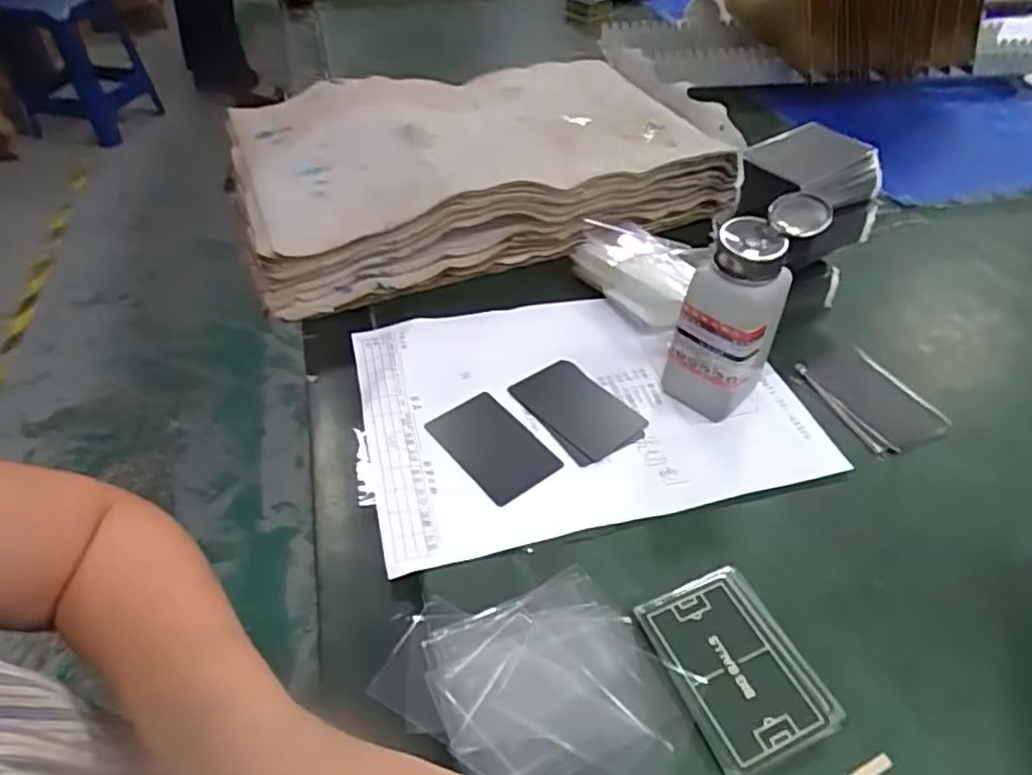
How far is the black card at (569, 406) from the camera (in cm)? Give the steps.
Endpoints: (541, 369), (620, 449)
Actual size: about 7.6 cm
Size in pixels = sqrt((620 - 541)^2 + (449 - 369)^2) = 112 px
Focal length: about 680 px
Distance = focal length * actual size / size in pixels = 680 * 7.6 / 112 = 46.1 cm
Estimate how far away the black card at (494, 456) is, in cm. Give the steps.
Endpoints: (455, 406), (532, 488)
Actual size: about 7.2 cm
Size in pixels = sqrt((532 - 455)^2 + (488 - 406)^2) = 112 px
Distance = focal length * actual size / size in pixels = 680 * 7.2 / 112 = 43.7 cm
